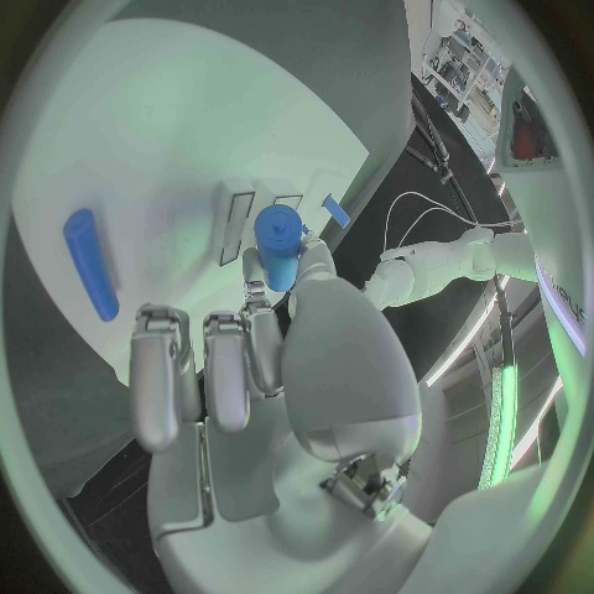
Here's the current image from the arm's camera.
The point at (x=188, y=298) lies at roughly 14.0 cm from the camera.
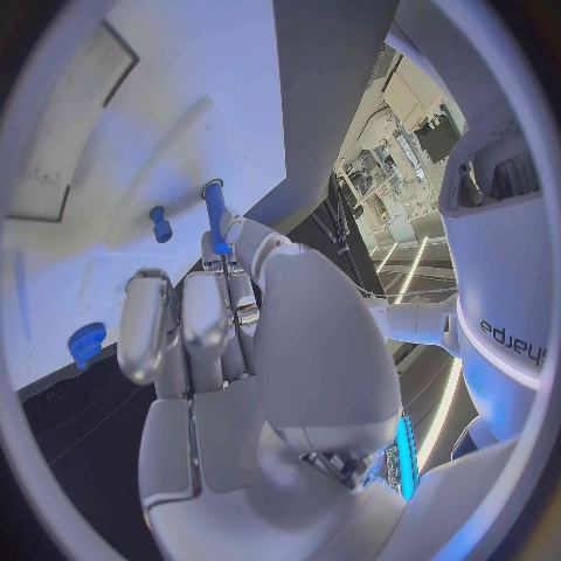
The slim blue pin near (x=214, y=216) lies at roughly 11.3 cm from the camera.
